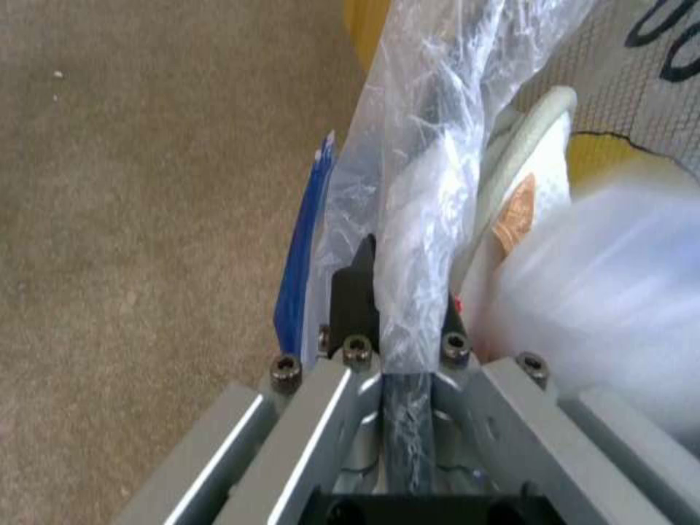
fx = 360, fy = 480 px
From where this photo was taken, how far away is the spot at pixel <518, 230>?
Answer: 15.6 cm
From the viewpoint of this shot, is the spot at pixel <122, 332> under 90 cm away? Reply YES or NO.
Answer: YES
Guess how far the spot at pixel <107, 349> is from the lens.
Answer: 40.9 cm
